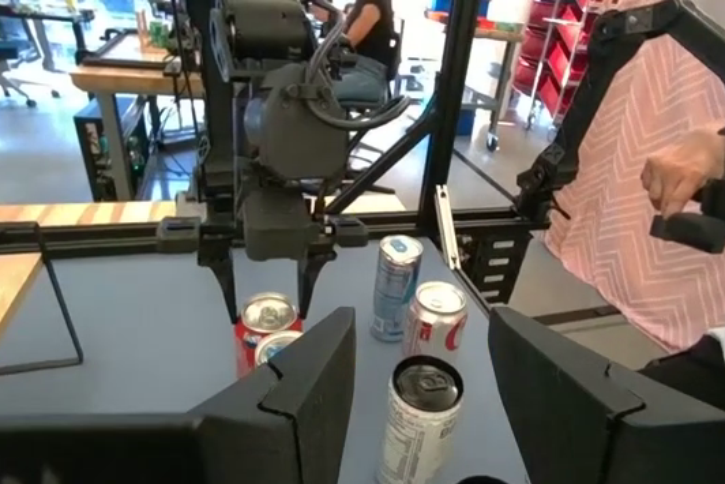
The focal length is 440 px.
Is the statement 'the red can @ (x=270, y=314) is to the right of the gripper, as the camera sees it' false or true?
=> false
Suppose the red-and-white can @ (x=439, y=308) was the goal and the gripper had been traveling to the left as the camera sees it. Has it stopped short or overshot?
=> overshot
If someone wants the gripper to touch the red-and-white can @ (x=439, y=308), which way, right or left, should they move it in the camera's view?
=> right
